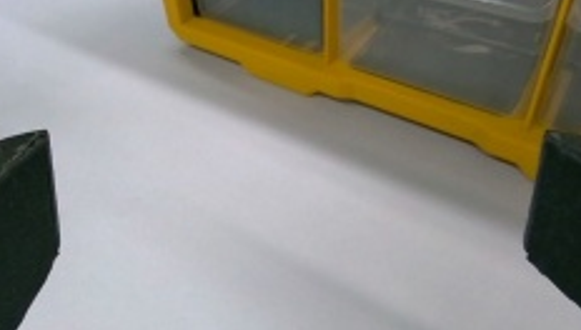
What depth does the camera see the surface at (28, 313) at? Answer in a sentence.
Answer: Looking through the camera, the surface at (28, 313) is about 10.0 in away.
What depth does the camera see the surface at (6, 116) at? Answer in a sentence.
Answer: Looking through the camera, the surface at (6, 116) is about 14.3 in away.
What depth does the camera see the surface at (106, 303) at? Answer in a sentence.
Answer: Looking through the camera, the surface at (106, 303) is about 10.1 in away.
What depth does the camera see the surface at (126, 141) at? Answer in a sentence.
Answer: Looking through the camera, the surface at (126, 141) is about 13.4 in away.
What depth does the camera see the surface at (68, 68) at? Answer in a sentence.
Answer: Looking through the camera, the surface at (68, 68) is about 15.8 in away.
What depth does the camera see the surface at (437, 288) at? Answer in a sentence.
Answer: Looking through the camera, the surface at (437, 288) is about 10.2 in away.
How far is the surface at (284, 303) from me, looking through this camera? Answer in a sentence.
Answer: The z-distance from the camera to the surface at (284, 303) is 10.1 in.
